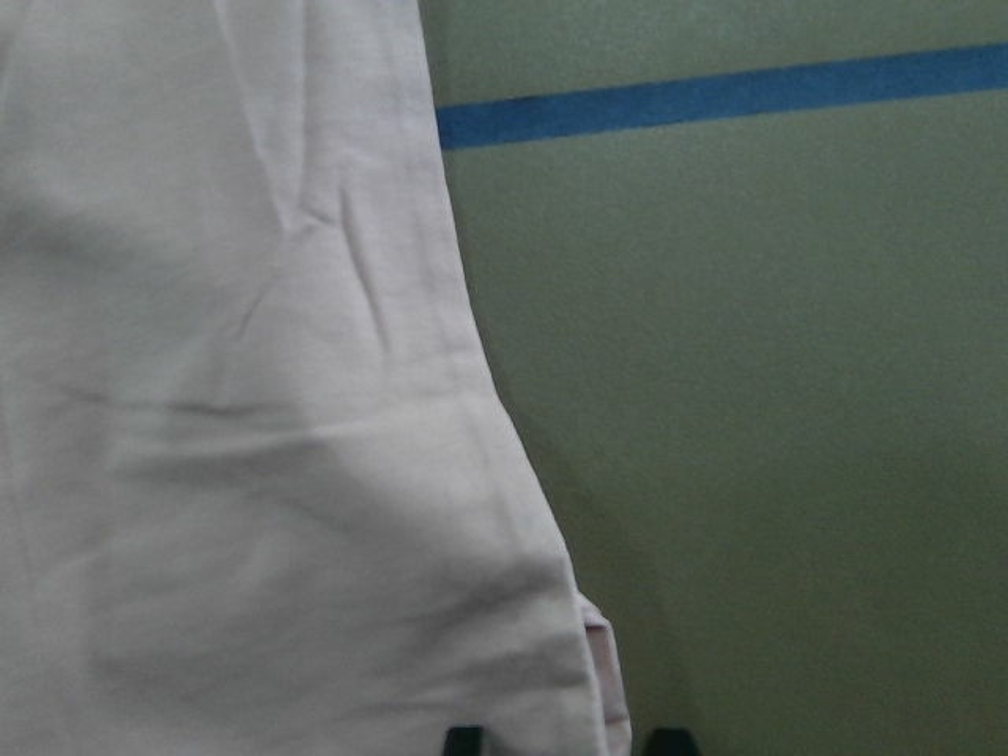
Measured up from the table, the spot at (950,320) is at 0.0 cm.
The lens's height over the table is 15.7 cm.
